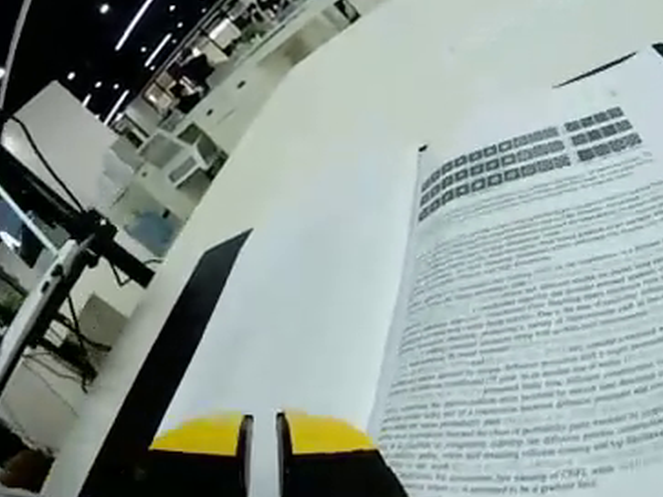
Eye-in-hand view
- What distance separates the spot at (362,137) from the camera?
- About 35.4 centimeters.
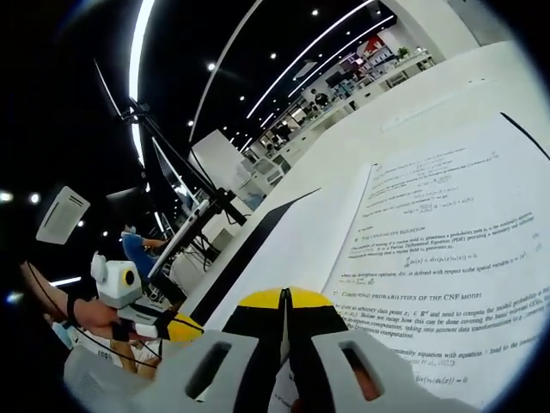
- What distance separates the spot at (252,228) from the camera?
- About 45.2 centimeters.
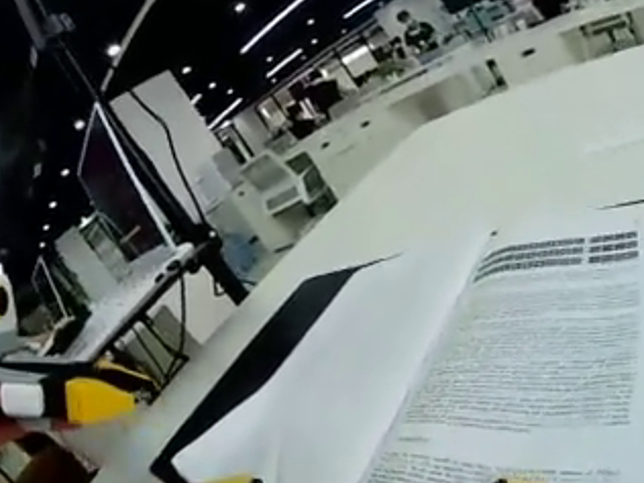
- What distance separates the spot at (632,402) from the camera?
- About 14.4 centimeters.
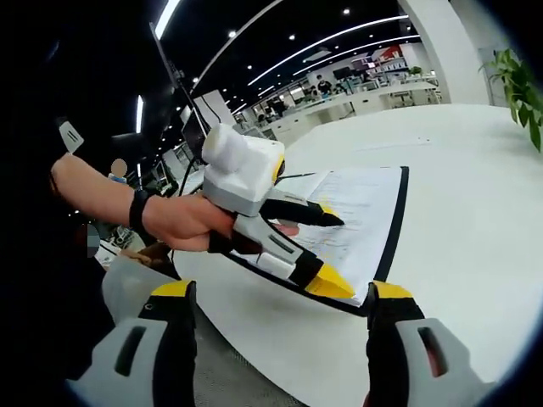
- What distance separates the spot at (302,74) from the camera?
- About 461.1 centimeters.
